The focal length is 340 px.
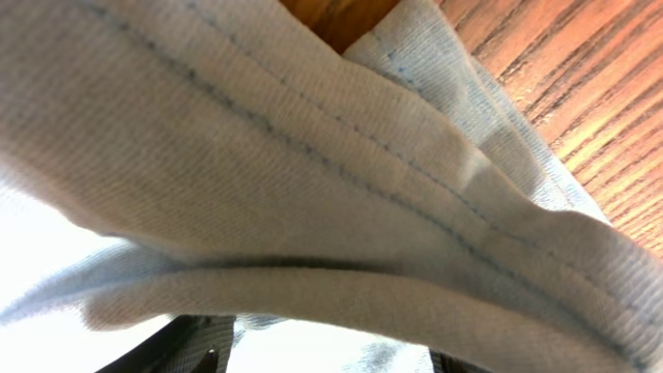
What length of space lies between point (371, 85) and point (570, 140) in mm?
44

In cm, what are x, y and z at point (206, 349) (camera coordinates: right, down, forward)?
(-2.8, 3.8, 7.6)

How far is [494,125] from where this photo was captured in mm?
68

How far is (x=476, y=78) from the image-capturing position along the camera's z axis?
0.063m

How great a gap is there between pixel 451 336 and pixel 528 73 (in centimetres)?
5.2

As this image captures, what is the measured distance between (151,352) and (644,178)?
10.8cm

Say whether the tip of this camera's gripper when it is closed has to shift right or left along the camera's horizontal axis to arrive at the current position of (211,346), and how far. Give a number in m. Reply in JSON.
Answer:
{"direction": "left", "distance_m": 0.028}

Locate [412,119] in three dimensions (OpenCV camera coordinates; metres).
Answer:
(0.016, -0.012, 0.064)

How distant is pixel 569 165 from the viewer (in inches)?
2.86

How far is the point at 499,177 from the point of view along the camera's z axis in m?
0.071

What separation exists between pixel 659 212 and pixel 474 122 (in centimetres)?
5.4

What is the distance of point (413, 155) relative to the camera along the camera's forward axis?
6.6 cm

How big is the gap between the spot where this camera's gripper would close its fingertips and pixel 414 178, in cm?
4.8

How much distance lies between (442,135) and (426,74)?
0.040 feet

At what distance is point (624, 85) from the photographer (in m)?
0.063

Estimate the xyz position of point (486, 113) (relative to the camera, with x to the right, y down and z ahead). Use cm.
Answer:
(3.1, -1.4, 6.7)

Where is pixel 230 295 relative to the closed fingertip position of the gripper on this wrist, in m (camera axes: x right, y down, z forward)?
(-0.021, -0.011, -0.023)

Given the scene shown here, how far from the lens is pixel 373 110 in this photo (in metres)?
0.062

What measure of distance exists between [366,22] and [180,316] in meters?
0.072

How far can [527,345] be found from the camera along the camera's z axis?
0.202 ft

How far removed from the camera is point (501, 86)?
0.064 metres
